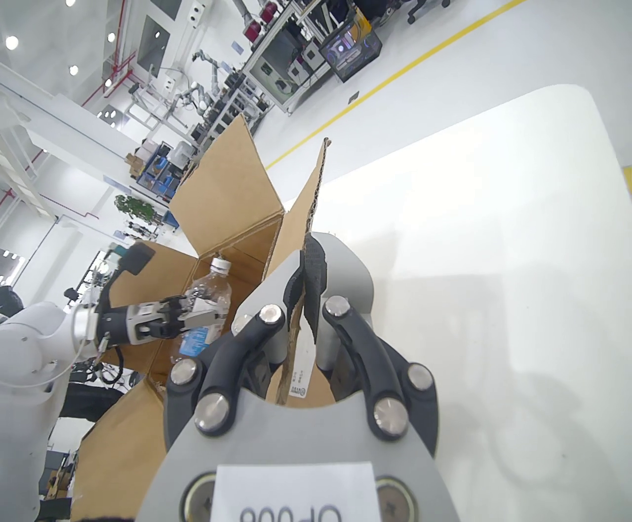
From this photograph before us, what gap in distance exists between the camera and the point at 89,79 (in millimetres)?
5419

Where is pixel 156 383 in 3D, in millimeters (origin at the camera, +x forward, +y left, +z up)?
(346, 221, -193)

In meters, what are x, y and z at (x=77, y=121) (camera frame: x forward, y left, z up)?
(4.891, 4.992, 2.926)

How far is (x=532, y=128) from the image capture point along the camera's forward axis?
0.252 metres

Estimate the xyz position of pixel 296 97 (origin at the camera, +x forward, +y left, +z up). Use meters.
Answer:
(3.200, 0.108, 2.157)

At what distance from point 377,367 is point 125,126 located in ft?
26.092

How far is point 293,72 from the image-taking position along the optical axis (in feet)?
9.782

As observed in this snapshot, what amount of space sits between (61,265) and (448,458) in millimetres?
8348

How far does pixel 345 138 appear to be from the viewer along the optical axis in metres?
1.913

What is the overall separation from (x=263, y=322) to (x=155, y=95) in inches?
286.44

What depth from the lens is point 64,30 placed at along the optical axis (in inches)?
157.47

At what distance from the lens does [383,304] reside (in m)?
0.311

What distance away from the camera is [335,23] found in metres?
2.314

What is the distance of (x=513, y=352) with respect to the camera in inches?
7.48

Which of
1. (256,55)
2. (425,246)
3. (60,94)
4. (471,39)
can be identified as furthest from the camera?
(60,94)

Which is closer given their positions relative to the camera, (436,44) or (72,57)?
(436,44)

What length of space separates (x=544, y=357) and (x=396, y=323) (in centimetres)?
13.9

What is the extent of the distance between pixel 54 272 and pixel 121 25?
6.148 meters

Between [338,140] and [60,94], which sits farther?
[60,94]

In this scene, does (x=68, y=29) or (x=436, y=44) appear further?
(x=68, y=29)

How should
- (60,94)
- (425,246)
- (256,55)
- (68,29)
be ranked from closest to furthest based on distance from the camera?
(425,246)
(256,55)
(68,29)
(60,94)

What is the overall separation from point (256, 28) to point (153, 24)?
3971 millimetres

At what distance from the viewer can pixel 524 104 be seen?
0.885ft
